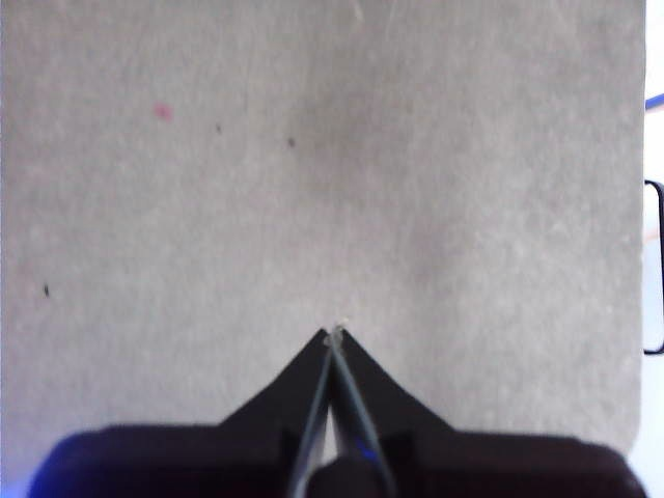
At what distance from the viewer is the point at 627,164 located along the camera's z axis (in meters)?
0.486

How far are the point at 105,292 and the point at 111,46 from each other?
0.160 m

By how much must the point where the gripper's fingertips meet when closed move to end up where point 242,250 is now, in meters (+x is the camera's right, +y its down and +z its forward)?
(-0.069, -0.024, 0.196)

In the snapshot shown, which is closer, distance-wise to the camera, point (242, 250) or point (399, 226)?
point (242, 250)

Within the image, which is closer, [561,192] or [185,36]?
[185,36]

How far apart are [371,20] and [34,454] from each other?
0.385m

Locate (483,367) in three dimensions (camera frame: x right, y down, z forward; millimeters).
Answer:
(123, 103, 401)

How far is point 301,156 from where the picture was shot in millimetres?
351

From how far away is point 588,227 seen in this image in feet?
1.505

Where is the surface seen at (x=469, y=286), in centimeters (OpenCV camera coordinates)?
(11.1, 3.4, 40.1)

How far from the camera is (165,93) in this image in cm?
31.7

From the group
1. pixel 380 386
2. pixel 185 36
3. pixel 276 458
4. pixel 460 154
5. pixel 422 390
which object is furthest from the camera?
pixel 460 154

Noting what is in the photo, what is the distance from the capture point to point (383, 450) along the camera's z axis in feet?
0.235

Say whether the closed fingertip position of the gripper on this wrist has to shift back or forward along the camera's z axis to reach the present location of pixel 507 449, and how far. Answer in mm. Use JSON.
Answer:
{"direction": "back", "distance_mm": 77}

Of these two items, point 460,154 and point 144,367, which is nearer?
point 144,367

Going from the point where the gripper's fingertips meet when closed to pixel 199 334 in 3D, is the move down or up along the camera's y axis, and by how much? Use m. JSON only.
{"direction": "down", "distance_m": 0.033}

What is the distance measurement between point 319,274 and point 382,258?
55 millimetres

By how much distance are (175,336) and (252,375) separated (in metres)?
0.059

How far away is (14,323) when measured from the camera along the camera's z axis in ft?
0.905

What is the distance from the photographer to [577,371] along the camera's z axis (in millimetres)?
440

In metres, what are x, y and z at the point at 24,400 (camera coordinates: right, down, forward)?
(-0.186, 0.090, 0.275)

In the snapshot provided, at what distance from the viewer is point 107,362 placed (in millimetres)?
293

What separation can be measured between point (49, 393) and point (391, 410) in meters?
0.273

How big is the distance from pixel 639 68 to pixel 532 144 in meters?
0.185

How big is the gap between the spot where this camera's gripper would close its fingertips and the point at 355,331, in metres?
0.229

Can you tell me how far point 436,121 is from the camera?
39.9 centimetres

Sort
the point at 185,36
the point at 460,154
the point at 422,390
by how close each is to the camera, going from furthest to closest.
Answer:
1. the point at 460,154
2. the point at 422,390
3. the point at 185,36
